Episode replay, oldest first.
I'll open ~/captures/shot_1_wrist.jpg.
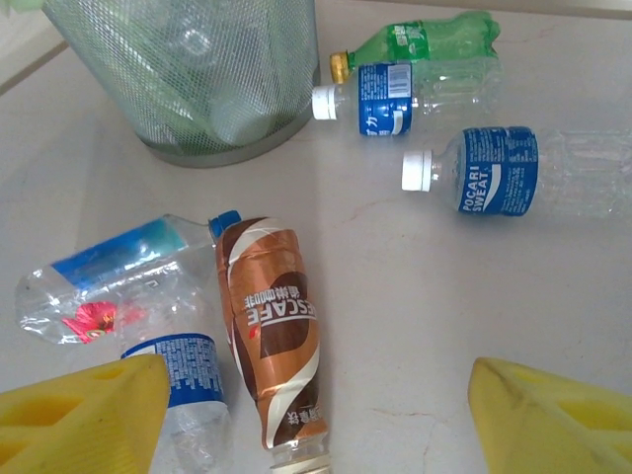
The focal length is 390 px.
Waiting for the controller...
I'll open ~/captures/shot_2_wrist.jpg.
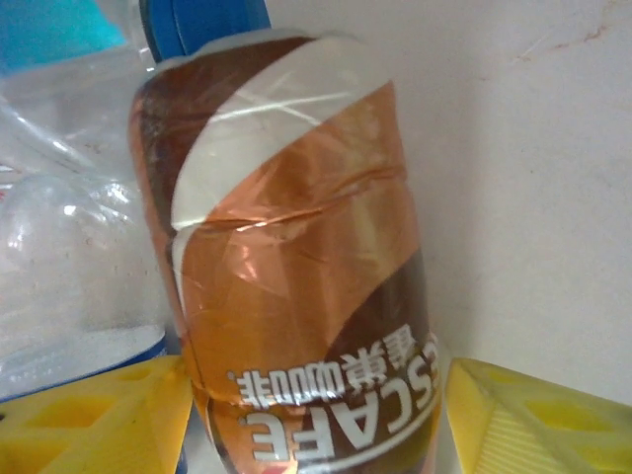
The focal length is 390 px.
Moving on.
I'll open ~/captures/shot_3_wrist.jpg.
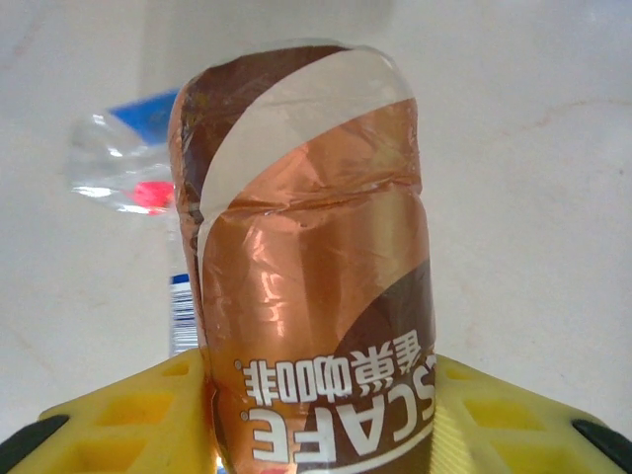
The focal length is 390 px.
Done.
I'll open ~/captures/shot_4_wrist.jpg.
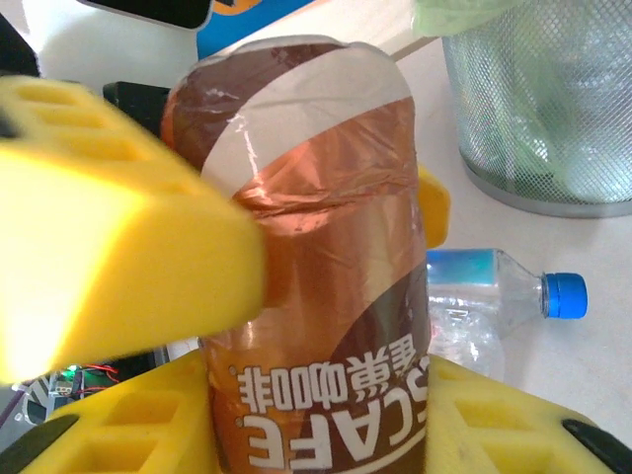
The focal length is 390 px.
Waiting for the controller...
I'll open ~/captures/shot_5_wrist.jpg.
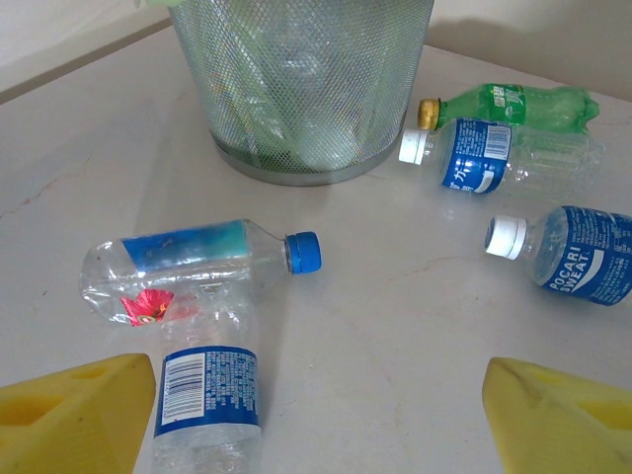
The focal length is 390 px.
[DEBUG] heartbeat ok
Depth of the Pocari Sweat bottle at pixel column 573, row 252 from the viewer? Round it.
around 0.25 meters
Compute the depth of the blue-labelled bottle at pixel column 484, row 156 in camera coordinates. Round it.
around 0.32 meters
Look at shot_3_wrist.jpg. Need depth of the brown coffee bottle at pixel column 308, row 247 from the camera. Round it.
around 0.06 meters
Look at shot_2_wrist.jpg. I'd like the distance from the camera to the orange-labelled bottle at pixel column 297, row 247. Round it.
around 0.06 meters
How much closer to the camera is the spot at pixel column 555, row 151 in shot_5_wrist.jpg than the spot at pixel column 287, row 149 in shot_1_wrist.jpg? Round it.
0.07 meters
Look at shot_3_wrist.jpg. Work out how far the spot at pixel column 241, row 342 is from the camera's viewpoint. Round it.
around 0.07 meters
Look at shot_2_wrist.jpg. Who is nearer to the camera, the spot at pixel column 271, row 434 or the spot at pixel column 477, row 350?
the spot at pixel column 271, row 434
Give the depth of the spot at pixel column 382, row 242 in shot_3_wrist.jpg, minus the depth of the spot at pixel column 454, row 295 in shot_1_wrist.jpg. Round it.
-0.20 meters
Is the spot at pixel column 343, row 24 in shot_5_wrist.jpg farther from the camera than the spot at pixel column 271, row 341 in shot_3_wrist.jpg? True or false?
true
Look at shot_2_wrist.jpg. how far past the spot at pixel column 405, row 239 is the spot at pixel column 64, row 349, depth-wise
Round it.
around 0.06 meters
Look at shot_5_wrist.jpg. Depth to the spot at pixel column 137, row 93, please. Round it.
around 0.50 meters
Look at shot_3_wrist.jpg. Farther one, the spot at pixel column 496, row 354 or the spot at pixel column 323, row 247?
the spot at pixel column 496, row 354
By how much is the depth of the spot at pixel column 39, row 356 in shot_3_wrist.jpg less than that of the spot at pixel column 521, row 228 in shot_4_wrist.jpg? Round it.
0.09 meters
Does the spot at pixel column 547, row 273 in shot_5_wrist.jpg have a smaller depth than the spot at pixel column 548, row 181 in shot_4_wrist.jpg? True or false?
true
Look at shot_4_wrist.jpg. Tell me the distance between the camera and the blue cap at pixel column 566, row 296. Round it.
around 0.24 meters
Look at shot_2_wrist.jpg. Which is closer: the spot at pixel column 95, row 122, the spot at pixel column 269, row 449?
the spot at pixel column 269, row 449
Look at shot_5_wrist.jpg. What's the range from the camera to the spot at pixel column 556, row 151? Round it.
around 0.32 meters
